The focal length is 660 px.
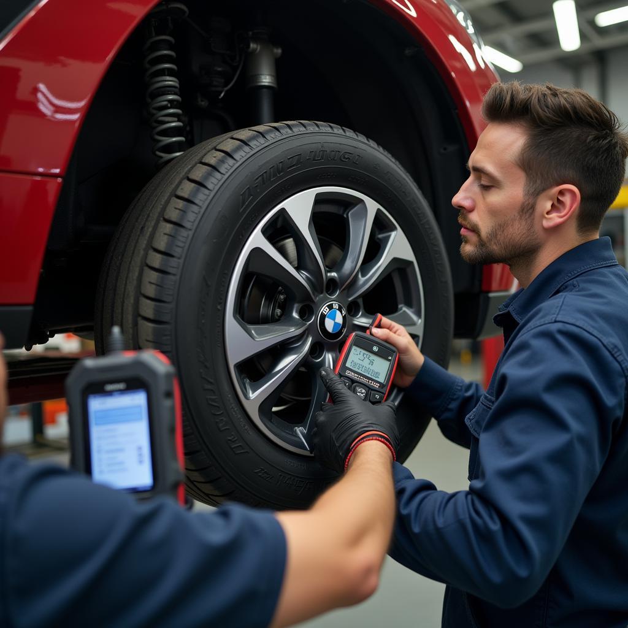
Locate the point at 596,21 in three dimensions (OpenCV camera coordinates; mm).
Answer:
(3592, -3724, 8422)

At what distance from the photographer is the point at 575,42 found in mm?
8195

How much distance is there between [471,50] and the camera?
5.07 feet

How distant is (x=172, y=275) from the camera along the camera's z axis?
3.40 feet

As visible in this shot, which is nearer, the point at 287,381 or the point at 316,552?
the point at 316,552

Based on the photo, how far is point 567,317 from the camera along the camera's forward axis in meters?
0.93

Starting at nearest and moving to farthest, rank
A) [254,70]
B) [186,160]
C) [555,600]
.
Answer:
[555,600]
[186,160]
[254,70]

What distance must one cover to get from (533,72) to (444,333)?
1068 cm

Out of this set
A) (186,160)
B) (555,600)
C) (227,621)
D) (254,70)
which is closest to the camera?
(227,621)

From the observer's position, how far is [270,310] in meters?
1.24

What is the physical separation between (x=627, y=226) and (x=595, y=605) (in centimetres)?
896

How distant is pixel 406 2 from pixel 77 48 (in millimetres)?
732

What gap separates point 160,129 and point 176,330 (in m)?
0.43

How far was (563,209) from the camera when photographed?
3.73 ft

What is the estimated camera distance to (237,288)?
43.9 inches

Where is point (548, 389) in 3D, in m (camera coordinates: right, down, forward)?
(0.31, 0.10, 0.87)

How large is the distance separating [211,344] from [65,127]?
15.3 inches

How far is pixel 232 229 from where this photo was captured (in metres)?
1.09

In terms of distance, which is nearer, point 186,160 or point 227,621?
point 227,621

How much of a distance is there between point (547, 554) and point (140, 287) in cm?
70

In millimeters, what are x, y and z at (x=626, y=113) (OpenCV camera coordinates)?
(4796, -3083, 10164)

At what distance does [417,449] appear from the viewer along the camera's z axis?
3730 mm

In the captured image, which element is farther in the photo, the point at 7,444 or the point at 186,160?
the point at 7,444
